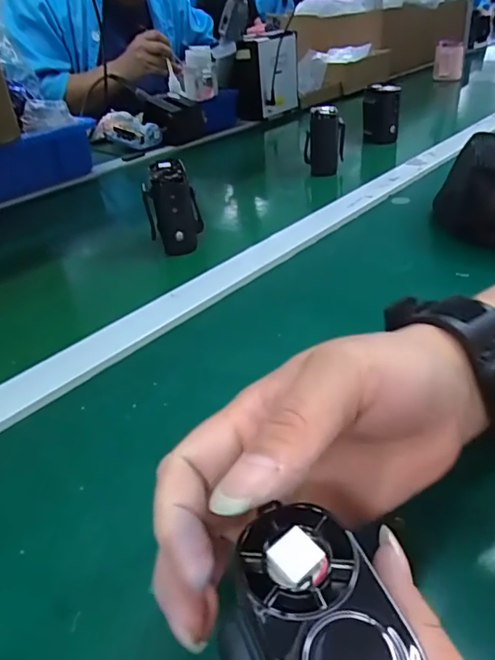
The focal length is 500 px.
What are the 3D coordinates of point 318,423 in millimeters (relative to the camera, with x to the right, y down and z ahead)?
(22, 28, 151)

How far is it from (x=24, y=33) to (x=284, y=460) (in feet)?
4.554

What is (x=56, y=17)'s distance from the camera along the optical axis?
3.912 feet

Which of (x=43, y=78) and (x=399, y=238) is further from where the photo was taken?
(x=43, y=78)

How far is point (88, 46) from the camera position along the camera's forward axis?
1242 mm

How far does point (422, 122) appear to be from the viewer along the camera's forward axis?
4.515 feet

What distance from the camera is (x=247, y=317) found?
408mm

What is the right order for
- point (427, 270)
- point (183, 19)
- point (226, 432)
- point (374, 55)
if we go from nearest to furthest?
point (226, 432) → point (427, 270) → point (374, 55) → point (183, 19)

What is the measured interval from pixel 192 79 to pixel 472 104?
775mm

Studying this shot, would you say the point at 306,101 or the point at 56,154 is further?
the point at 306,101

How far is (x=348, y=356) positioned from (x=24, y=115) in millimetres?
749

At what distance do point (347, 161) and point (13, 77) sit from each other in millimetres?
622

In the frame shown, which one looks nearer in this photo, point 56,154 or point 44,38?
point 56,154

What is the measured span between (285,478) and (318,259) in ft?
1.185

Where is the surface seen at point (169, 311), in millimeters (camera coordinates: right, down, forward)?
(-67, -16, 426)

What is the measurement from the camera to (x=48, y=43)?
1210 millimetres

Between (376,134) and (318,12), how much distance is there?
74.2 centimetres

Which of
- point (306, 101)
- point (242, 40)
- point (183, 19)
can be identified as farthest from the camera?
point (183, 19)

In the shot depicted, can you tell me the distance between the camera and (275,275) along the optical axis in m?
0.464

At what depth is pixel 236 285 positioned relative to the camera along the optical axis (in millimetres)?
459

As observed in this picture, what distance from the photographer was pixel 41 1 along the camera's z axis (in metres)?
1.164

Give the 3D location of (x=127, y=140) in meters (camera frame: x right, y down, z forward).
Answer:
(-0.214, -0.338, 0.890)

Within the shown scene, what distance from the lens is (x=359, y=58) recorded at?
4.065 ft
